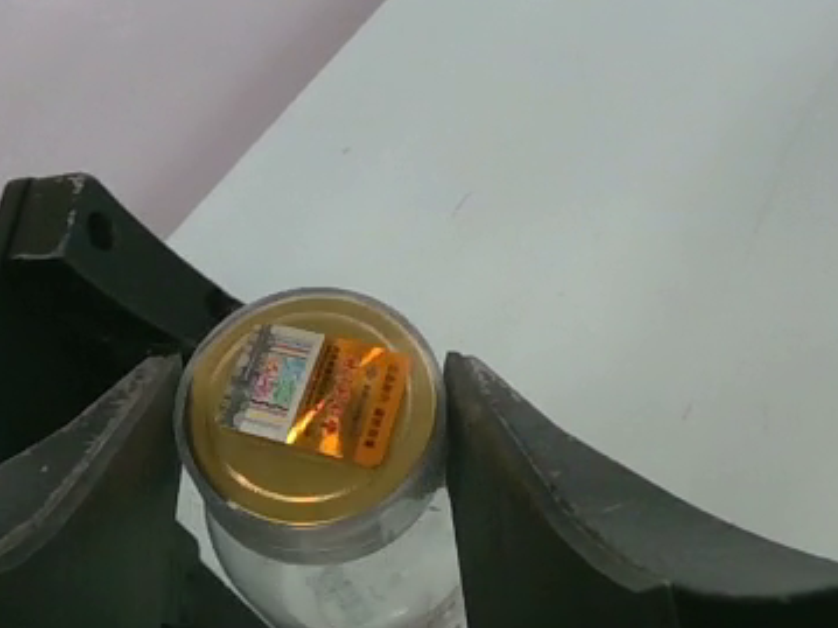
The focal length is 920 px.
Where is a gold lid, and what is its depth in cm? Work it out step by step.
Location: (288, 484)
Endpoints: (180, 408), (442, 408)
Apparent size = 442 - 180 = 262 px
Actual size ≈ 3.8 cm
Depth = focal length * actual size / apparent size = 920 * 3.8 / 262 = 13.3 cm
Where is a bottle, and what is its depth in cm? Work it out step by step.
Location: (313, 395)
Endpoints: (202, 496), (442, 475)
Apparent size = sqrt((442 - 202)^2 + (496 - 475)^2) = 241 px
Actual size ≈ 3.4 cm
Depth = focal length * actual size / apparent size = 920 * 3.4 / 241 = 13.0 cm
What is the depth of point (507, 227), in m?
0.646
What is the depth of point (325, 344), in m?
0.135
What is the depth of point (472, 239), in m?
0.655
